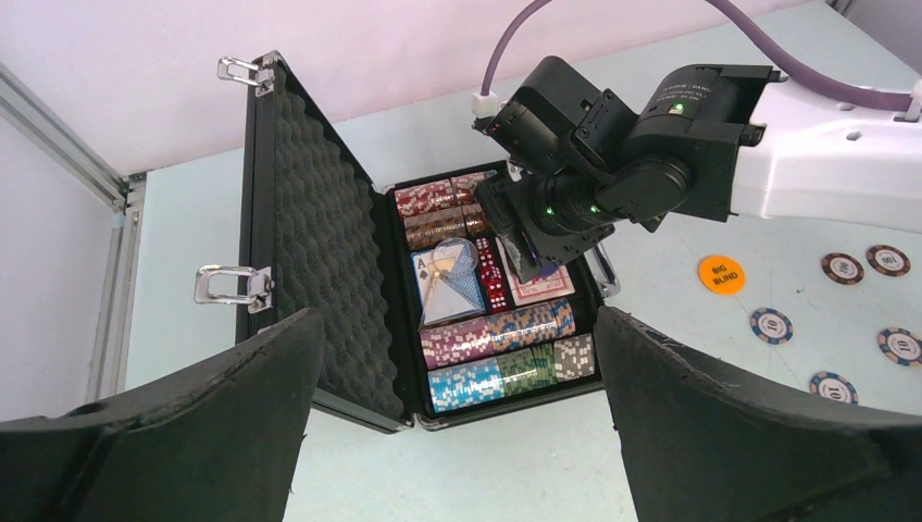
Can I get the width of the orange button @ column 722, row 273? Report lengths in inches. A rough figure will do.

2 inches

